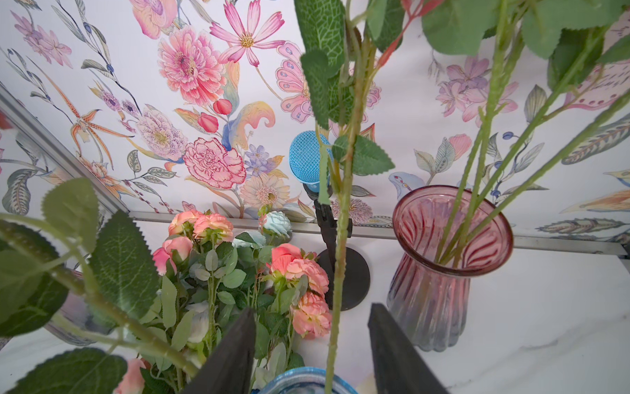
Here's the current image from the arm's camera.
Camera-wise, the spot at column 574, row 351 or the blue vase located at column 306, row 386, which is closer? blue vase located at column 306, row 386
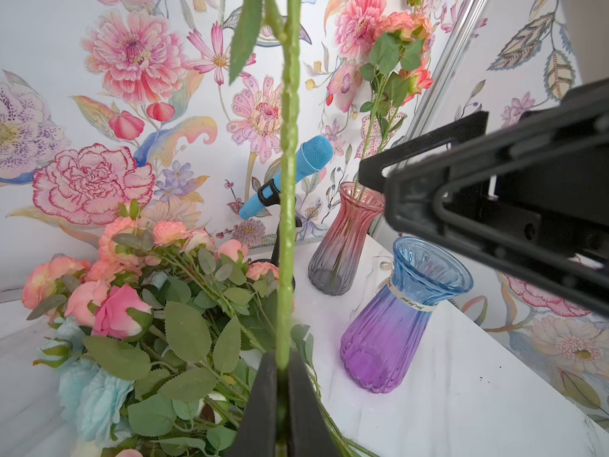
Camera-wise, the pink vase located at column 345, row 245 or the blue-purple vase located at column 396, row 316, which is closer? blue-purple vase
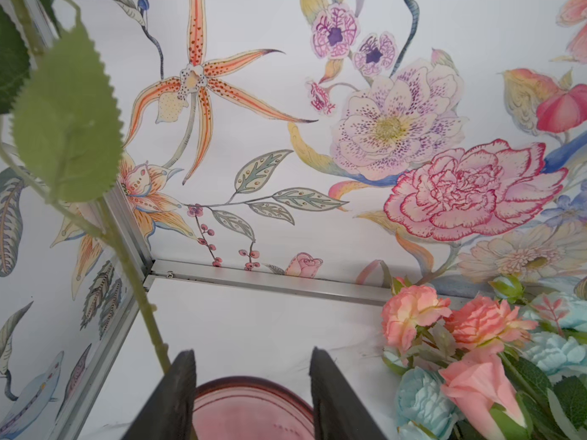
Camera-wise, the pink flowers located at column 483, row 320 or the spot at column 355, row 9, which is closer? spot at column 355, row 9
